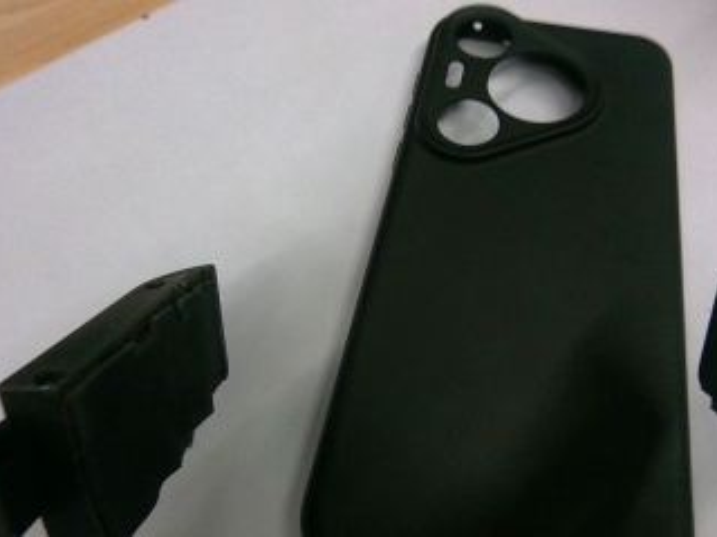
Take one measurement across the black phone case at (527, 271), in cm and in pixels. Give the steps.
True span ~ 7.6 cm
Endpoints: (368, 271), (680, 271)
Apparent span = 680 - 368 = 312 px
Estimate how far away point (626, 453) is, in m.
0.100
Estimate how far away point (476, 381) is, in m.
0.107
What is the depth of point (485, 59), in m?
0.147
